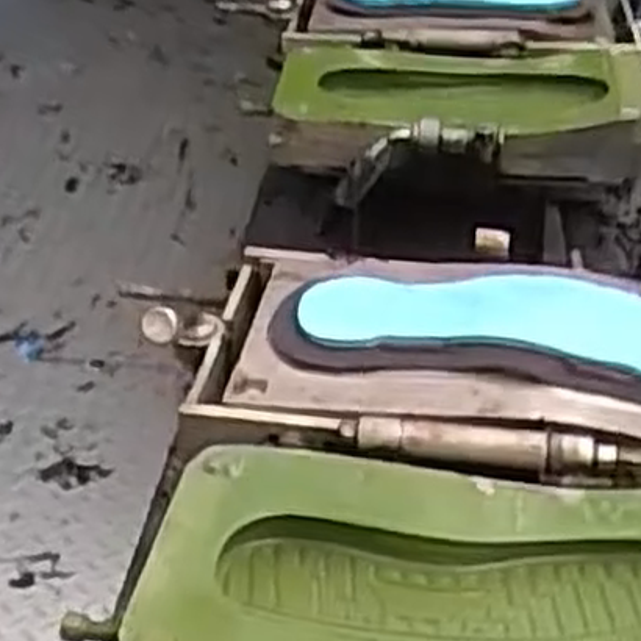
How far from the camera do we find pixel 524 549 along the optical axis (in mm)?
652

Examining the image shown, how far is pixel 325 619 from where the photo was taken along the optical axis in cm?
63.3

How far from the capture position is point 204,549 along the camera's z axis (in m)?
0.646

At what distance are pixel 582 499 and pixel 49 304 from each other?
167.3 centimetres

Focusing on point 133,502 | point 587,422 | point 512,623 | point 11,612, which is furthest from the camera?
point 133,502

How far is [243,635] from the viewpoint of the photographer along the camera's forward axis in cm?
59.2

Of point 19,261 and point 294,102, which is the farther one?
point 19,261

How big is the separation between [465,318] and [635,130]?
351mm

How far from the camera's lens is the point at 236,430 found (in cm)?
73.0

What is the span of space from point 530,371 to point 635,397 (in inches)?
2.59

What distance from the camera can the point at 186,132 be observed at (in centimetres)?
284.8

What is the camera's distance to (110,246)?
2.514m

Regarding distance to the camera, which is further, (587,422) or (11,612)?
(11,612)

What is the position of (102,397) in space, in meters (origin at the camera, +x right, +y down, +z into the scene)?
(-0.379, 0.133, 2.056)

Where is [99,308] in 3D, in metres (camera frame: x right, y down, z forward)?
(-0.411, -0.023, 2.186)

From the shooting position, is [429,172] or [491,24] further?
[491,24]

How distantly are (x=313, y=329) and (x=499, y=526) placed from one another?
0.197 metres

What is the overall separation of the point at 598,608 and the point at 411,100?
636mm

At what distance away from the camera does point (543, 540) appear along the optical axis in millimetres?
653

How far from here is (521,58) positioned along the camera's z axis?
1131mm

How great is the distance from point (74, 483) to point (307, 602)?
1299 millimetres

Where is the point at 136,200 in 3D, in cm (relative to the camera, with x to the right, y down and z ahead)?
(-40.8, -26.7, 259.6)

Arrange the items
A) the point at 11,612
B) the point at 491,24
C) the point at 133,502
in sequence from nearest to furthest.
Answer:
the point at 491,24 → the point at 11,612 → the point at 133,502
